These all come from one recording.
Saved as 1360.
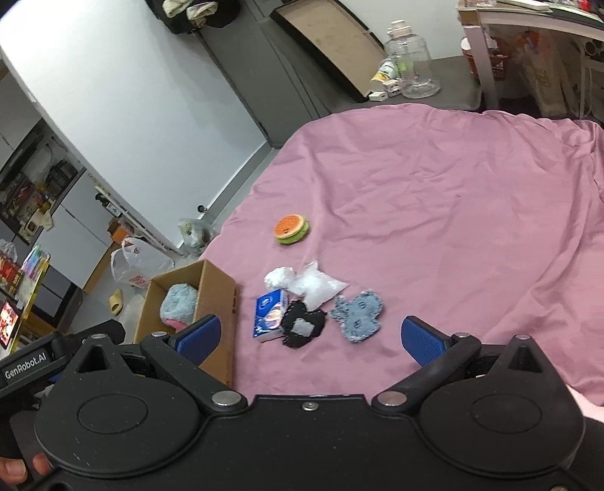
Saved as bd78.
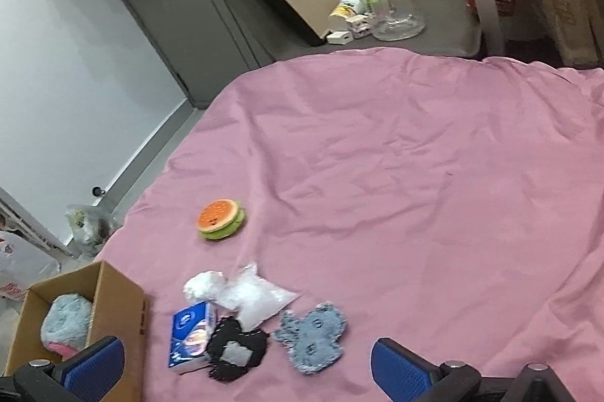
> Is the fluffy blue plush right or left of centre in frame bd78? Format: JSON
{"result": "left"}
